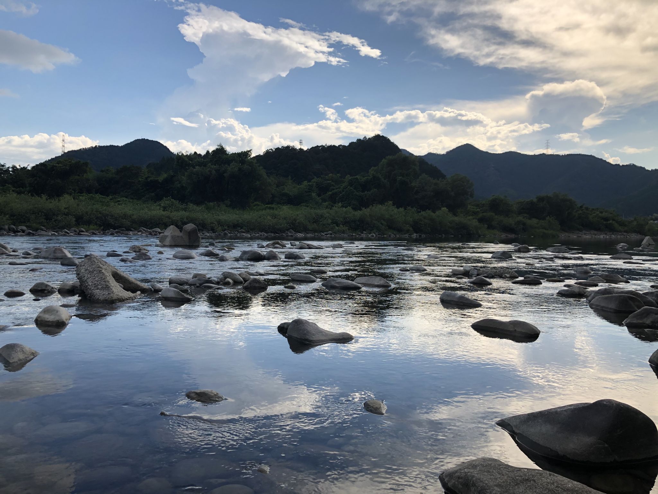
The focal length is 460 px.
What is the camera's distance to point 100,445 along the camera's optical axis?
3.15 metres

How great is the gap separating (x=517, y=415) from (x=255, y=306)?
5.69 meters

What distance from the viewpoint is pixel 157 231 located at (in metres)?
39.0

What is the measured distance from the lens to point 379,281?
1194 cm

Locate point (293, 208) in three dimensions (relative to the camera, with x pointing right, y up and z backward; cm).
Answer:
(-466, 496, -6050)

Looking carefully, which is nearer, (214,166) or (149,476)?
(149,476)

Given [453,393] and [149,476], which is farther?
[453,393]

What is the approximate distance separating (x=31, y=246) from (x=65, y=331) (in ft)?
61.0

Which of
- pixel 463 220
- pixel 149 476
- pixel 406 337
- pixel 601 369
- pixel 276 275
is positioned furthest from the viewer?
pixel 463 220

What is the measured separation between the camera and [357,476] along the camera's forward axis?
113 inches

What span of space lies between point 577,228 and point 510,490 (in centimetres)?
8726

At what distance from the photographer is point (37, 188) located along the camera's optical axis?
173 feet

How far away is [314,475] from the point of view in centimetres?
286

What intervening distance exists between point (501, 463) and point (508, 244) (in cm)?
3963

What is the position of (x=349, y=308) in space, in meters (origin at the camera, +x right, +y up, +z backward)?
(0.38, -1.14, -8.61)

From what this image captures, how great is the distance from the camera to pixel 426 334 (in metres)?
6.70

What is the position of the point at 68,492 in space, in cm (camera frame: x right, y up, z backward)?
(-146, -137, -260)

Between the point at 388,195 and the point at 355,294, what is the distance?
219 ft

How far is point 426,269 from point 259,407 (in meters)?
12.9

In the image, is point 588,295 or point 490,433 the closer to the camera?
point 490,433

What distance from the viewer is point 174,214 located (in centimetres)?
4434

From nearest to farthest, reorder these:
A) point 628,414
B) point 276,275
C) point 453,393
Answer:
point 628,414 → point 453,393 → point 276,275

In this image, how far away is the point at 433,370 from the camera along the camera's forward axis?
5.00 m
